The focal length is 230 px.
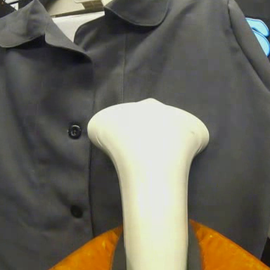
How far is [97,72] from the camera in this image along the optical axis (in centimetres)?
25.9

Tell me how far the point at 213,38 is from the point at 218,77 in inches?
2.51

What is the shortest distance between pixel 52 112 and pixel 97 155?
0.262 ft

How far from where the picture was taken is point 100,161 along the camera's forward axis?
0.800 feet

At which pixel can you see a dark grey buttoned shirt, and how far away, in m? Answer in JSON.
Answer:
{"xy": [32, 149], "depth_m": 0.256}

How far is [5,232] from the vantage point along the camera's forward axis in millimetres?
242

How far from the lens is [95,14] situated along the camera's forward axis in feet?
0.911

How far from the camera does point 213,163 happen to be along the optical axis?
22.8 cm

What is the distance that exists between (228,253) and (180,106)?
18.2 centimetres

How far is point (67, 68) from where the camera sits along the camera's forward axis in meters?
0.259

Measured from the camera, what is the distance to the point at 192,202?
227 mm

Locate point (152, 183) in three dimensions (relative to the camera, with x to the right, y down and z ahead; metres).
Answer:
(0.010, 0.031, 0.125)

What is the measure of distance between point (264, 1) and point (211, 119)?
45.00 inches

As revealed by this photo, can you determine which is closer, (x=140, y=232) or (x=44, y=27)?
(x=140, y=232)

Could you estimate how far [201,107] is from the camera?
23.9cm

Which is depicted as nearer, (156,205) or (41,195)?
(156,205)

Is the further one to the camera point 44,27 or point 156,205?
point 44,27

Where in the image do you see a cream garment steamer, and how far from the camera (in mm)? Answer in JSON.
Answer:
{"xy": [152, 184], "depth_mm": 125}

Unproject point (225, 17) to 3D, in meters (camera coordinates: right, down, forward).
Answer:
(0.119, -0.184, 0.256)
